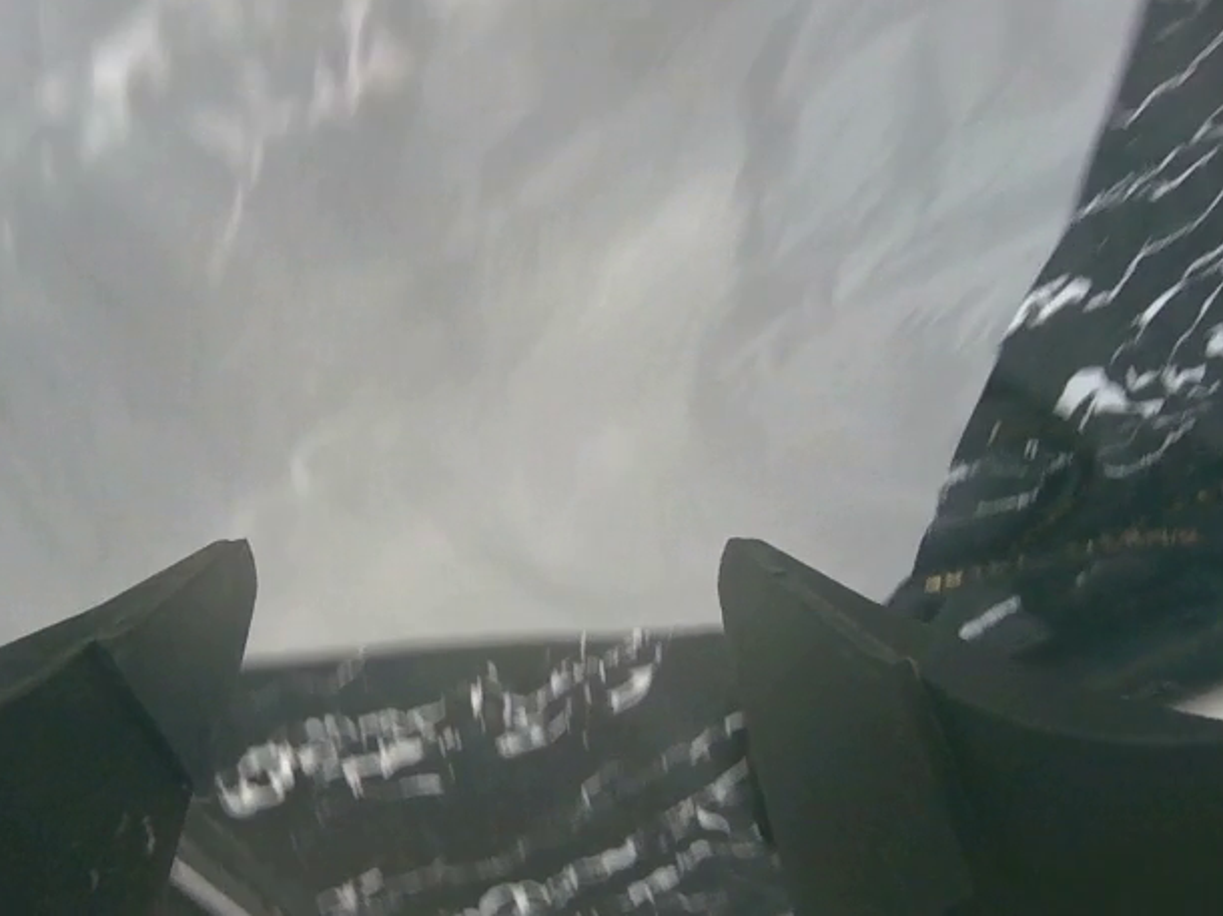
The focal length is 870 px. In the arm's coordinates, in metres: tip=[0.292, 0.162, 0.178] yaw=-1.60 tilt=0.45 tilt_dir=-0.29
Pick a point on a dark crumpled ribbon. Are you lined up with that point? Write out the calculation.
Dark crumpled ribbon: pixel (1119, 536)
Going straight down, the gripper lands at: (426, 299)
Offset right in the image ≈ 0.310 m
Offset up in the image ≈ -0.123 m
Image right, in the arm's axes = (cos(yaw), sin(yaw)) = (cos(-1.60), sin(-1.60)) = (-0.029, -1.000)
Image up, in the arm's axes = (-sin(yaw), cos(yaw)) = (1.000, -0.029)
Move = offset right × image right + offset up × image up = 0.310 × (-0.029, -1.000) + (-0.123) × (1.000, -0.029) = (-0.132, -0.306) m
New position = tip + move = (0.292, 0.162) + (-0.132, -0.306) = (0.160, -0.144) m
Distance to move = √((-0.132)² + (-0.306)²) = 0.333 m
Lined up (within 0.02 m)? 0.333 ≥ 0.02, so no
